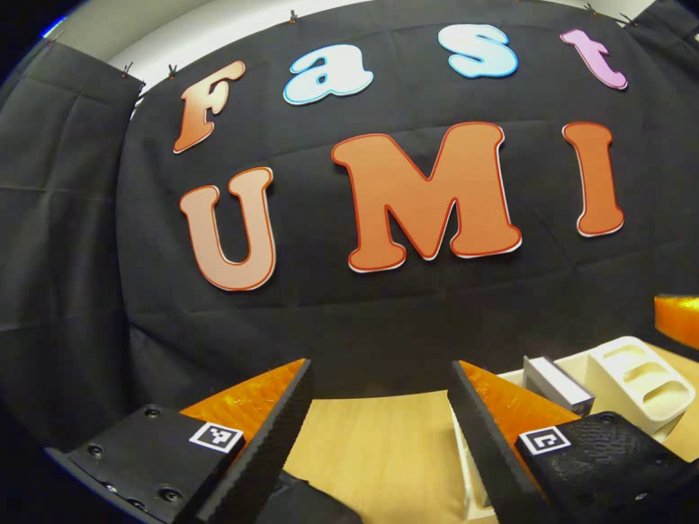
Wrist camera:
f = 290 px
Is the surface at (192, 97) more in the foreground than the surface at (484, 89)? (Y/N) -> N
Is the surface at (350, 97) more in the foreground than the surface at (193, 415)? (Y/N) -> N
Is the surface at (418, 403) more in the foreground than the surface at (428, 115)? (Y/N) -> N
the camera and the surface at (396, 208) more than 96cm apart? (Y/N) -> N
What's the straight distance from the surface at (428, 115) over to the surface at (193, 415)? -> roughly 67.1cm
